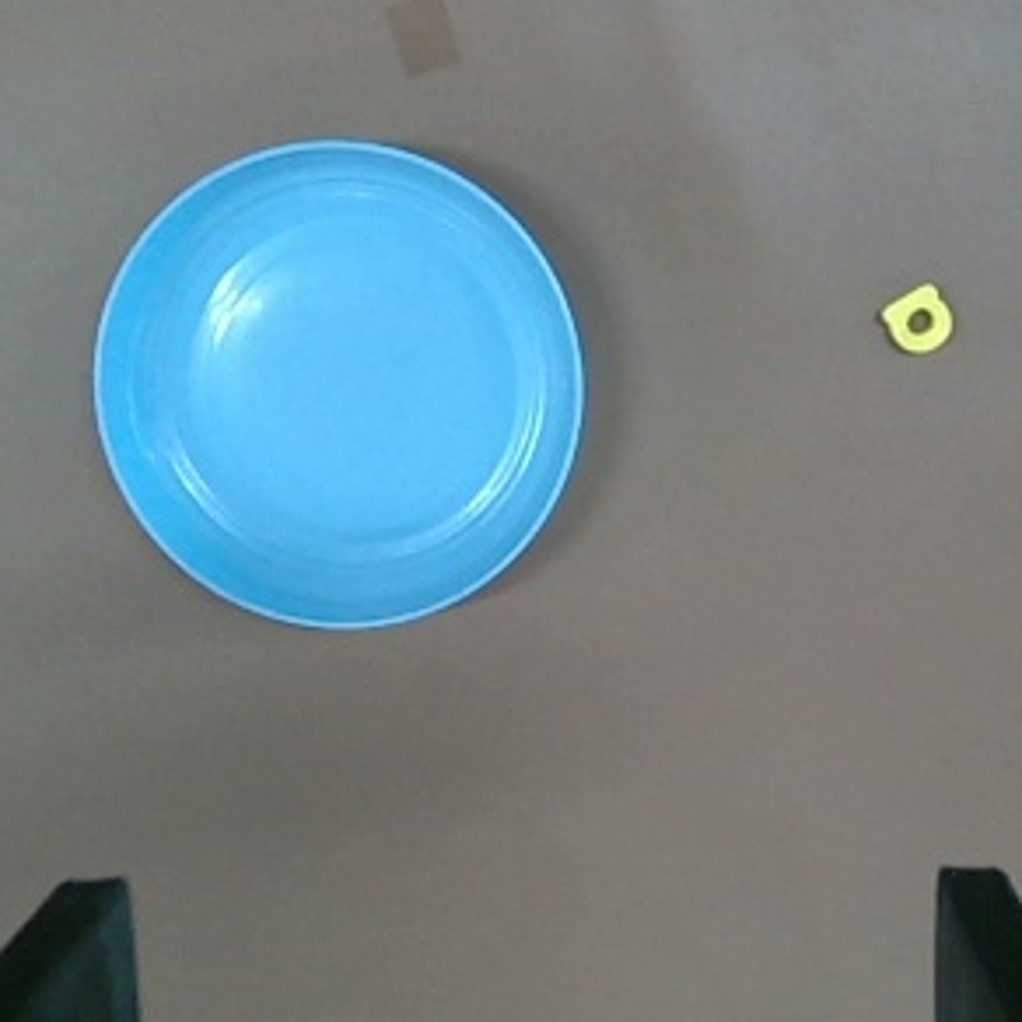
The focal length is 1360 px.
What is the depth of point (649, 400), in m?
0.570
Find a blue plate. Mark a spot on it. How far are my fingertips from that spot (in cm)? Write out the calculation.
Where the fingertips would meet: at (542, 899), depth ≈ 16.4 cm
Blue plate: at (341, 369), depth ≈ 56.5 cm
Ahead = object depth − fingertip depth = 56.5 − 16.4 = 40.1 cm
Right of the fingertips ≈ -10.9 cm
Down from the fingertips ≈ -6.9 cm
Total distance = √(ahead² + right² + down²) = √(40.1² + (-10.9)² + (-6.9)²) = 42.1 cm
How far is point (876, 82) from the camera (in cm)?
55.4
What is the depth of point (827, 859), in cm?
59.1
